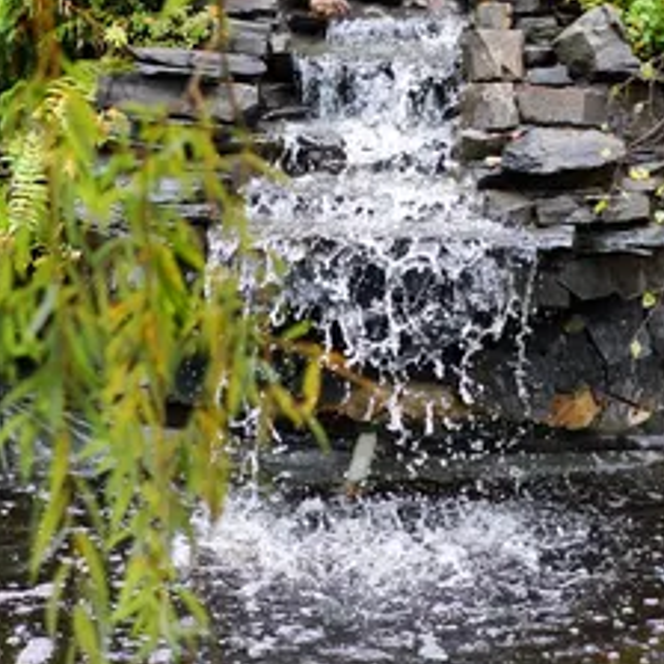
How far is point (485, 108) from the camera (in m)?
7.16
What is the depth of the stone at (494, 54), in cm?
742.2
